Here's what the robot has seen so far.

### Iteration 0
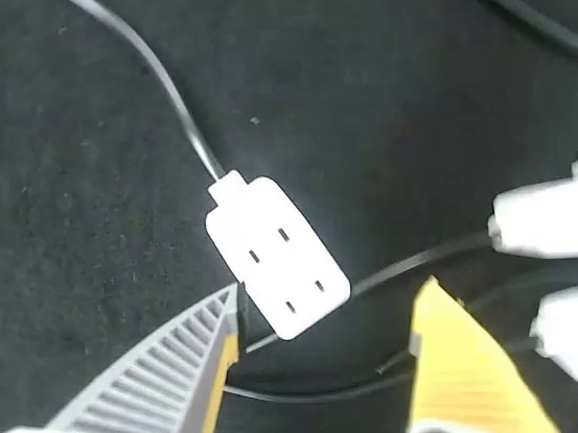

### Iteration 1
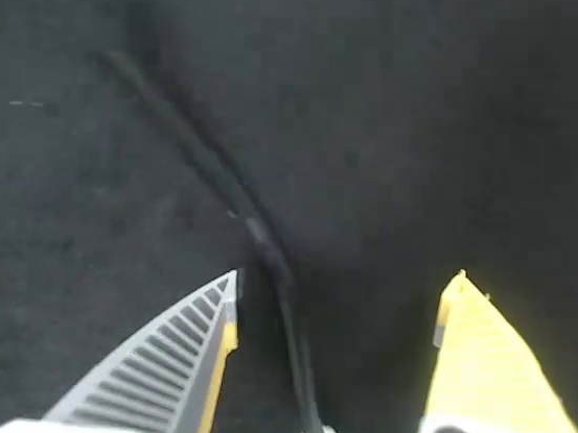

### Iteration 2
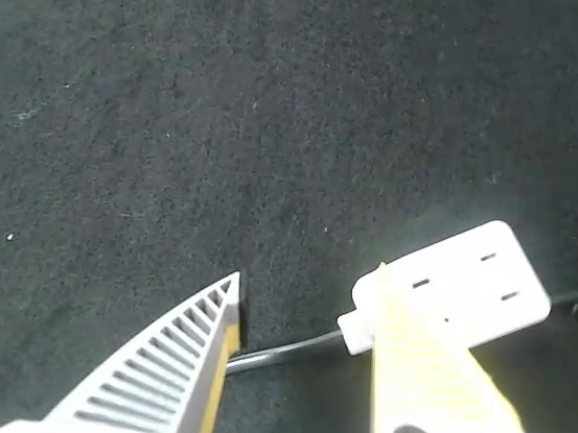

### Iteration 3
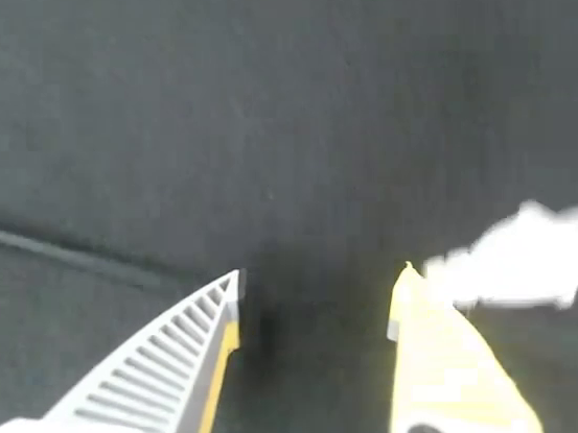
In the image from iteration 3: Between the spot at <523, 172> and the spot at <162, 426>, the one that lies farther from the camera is the spot at <523, 172>.
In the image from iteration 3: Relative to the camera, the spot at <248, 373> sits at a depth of 14 centimeters.
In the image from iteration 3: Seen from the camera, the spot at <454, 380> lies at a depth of 9 centimeters.
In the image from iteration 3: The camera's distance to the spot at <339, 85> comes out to 15 centimeters.
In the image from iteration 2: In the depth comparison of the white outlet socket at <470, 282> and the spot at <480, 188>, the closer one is the white outlet socket at <470, 282>.
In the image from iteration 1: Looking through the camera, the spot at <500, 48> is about 13 centimeters away.
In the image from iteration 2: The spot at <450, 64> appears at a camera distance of 18 centimeters.
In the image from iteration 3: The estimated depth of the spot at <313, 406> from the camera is 14 centimeters.
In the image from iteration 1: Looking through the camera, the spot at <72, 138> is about 12 centimeters away.
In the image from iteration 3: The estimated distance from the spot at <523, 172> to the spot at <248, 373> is 11 centimeters.
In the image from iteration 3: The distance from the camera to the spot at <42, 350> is 13 centimeters.
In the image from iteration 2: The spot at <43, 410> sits 16 centimeters from the camera.
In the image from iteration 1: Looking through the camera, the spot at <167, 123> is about 12 centimeters away.
